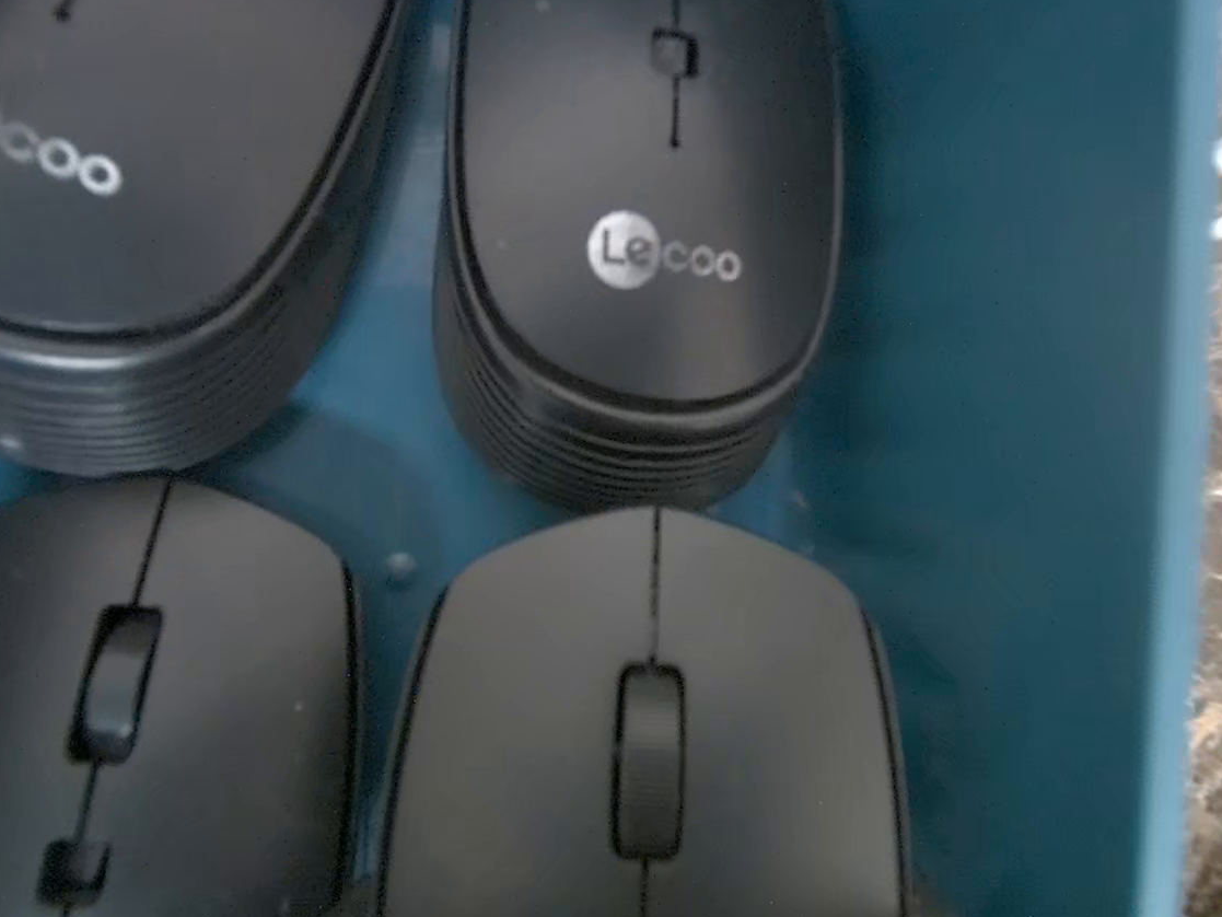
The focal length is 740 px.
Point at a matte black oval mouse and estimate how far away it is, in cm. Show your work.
Pixel: (636, 286)
Opposite edges: (448, 158), (841, 186)
Apparent size = sqrt((841 - 448)**2 + (186 - 158)**2) = 394 px
Real size ~ 5.7 cm
Depth = focal length * real size / apparent size = 740 * 5.7 / 394 = 10.7 cm
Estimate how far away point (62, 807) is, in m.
0.08
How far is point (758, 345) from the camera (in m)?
0.10
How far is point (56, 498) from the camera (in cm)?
9.3
